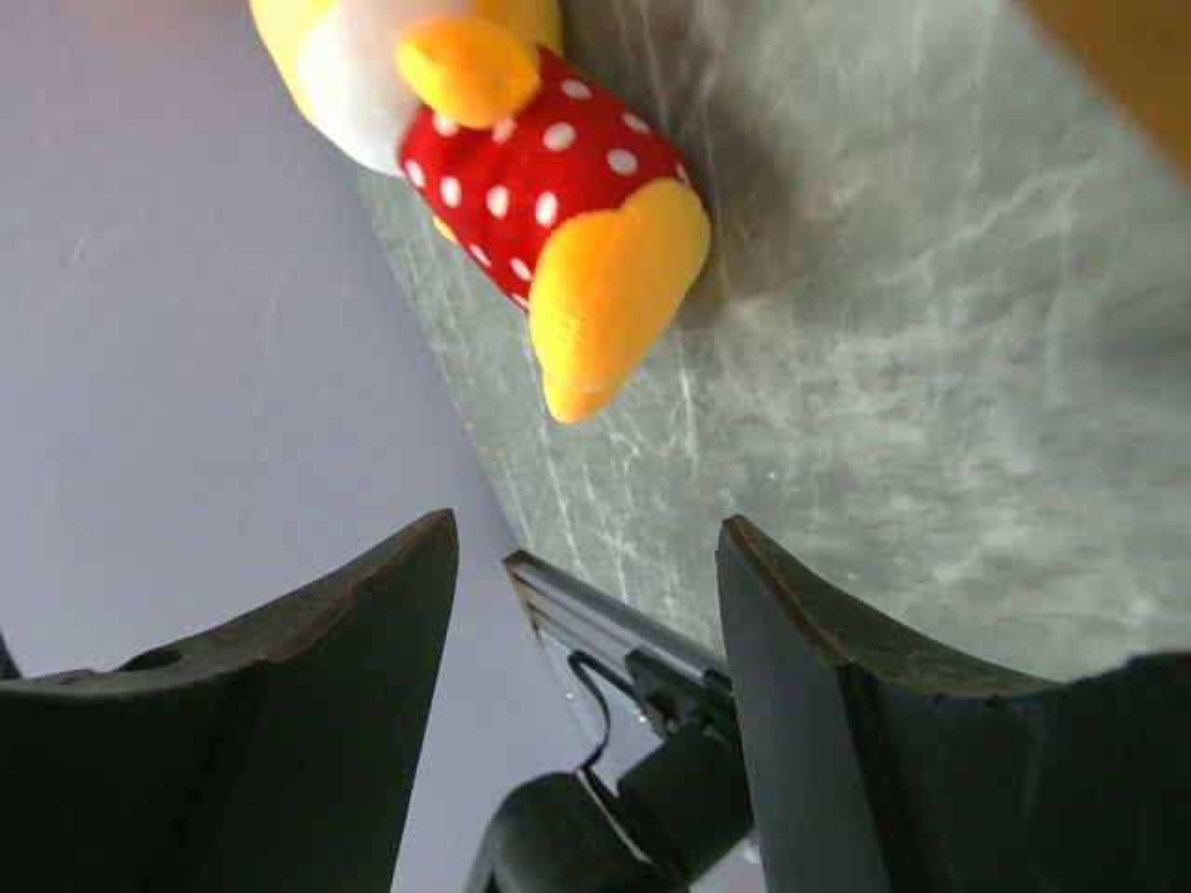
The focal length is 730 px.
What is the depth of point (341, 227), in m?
0.545
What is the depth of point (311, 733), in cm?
7.9
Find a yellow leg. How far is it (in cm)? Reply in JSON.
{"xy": [615, 278], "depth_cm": 18.3}
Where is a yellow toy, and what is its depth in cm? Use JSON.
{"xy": [456, 97], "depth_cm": 18.4}
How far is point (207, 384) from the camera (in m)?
0.513
